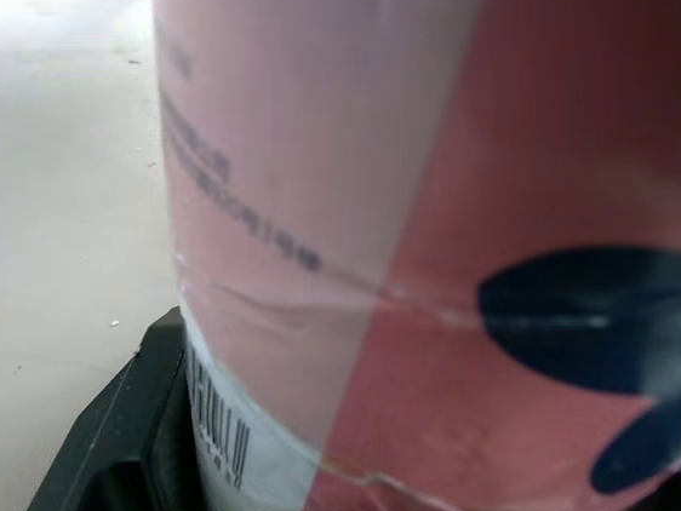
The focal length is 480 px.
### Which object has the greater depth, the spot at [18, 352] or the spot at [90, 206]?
the spot at [90, 206]

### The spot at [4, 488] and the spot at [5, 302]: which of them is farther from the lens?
the spot at [5, 302]

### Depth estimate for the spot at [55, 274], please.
approx. 11.1 cm

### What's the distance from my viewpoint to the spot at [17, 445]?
approx. 8.2 cm

